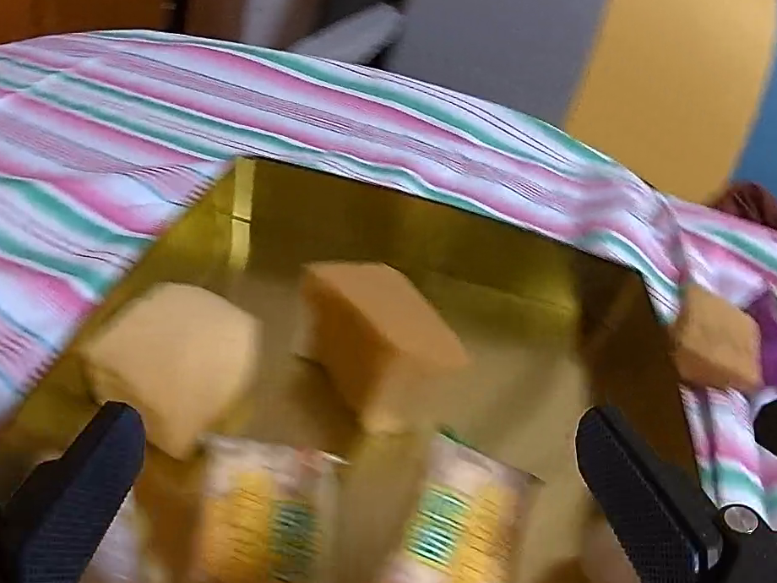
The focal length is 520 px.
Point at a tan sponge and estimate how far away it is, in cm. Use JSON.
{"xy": [378, 329], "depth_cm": 21.5}
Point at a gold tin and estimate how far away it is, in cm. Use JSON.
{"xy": [447, 245], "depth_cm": 32.3}
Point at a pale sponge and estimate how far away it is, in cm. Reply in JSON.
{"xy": [176, 367], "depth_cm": 19.5}
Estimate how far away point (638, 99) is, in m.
0.869
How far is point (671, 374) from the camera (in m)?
0.233
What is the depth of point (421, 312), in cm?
24.2
